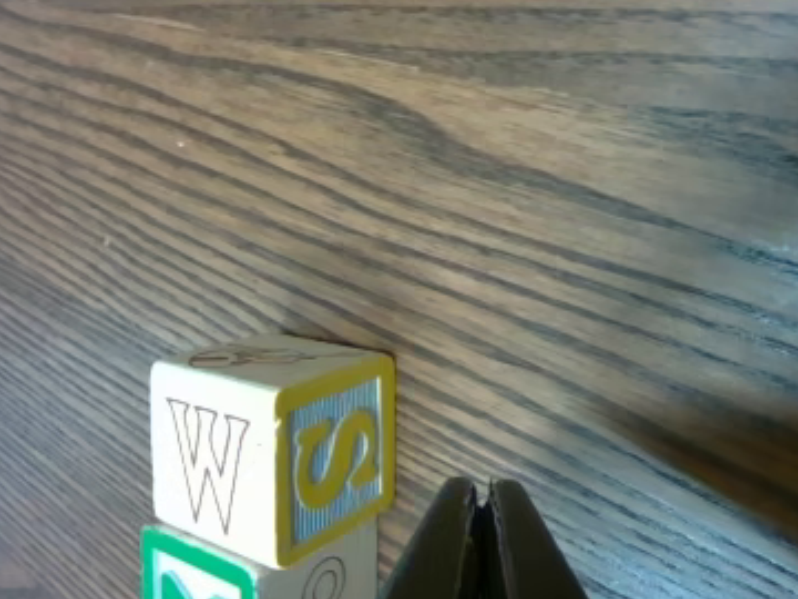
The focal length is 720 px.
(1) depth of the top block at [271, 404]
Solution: about 10.8 cm
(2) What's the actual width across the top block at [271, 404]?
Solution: about 4.1 cm
